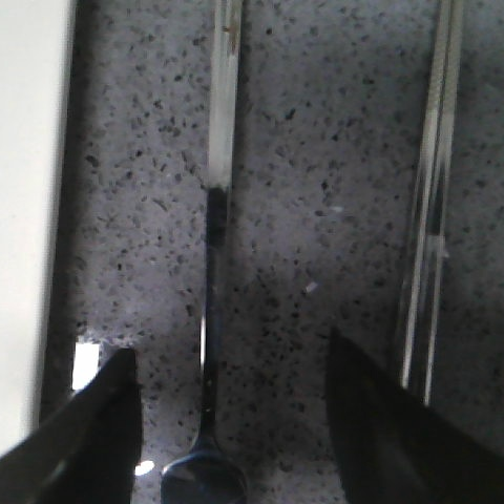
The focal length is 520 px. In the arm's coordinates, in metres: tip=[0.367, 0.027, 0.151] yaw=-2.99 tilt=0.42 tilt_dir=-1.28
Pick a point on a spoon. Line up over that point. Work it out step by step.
Spoon: pixel (204, 477)
Where the gripper would land: (243, 354)
Gap right in the picture ≈ -0.012 m
Gap up in the picture ≈ -0.032 m
Picture right, in the arm's axes = (cos(yaw), sin(yaw)) = (cos(-2.99), sin(-2.99)) = (-0.989, -0.151)
Picture up, in the arm's axes = (-sin(yaw), cos(yaw)) = (0.151, -0.989)
Move = gap right · picture right + gap up · picture up = -0.012 · (-0.989, -0.151) + (-0.032) · (0.151, -0.989) = (0.007, 0.033) m
New position = tip + move = (0.367, 0.027) + (0.007, 0.033) = (0.374, 0.060) m
Distance to move = √(0.007² + 0.033²) = 0.034 m
Lined up before moving (within 0.02 m)? 0.034 ≥ 0.02, so no
